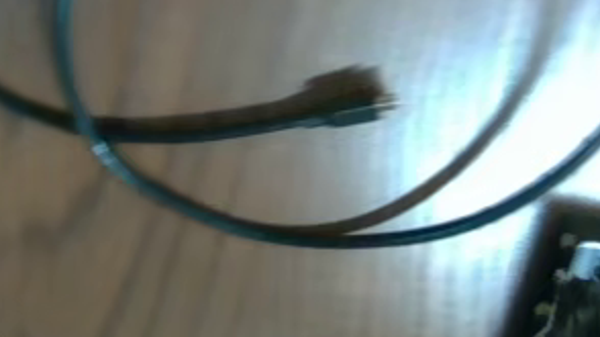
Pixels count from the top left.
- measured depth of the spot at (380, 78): 0.245 metres
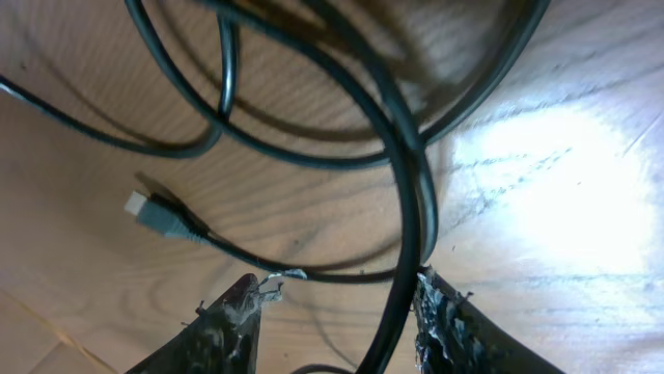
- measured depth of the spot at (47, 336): 0.740 metres
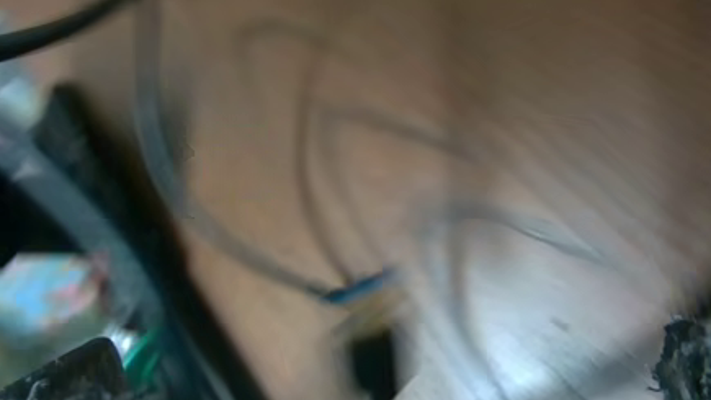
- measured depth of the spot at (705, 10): 0.194 metres
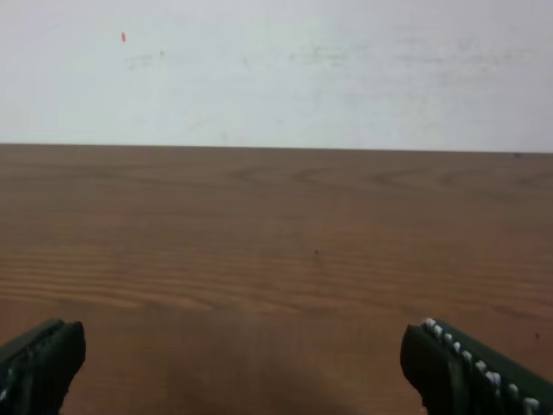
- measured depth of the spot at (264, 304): 0.327 metres
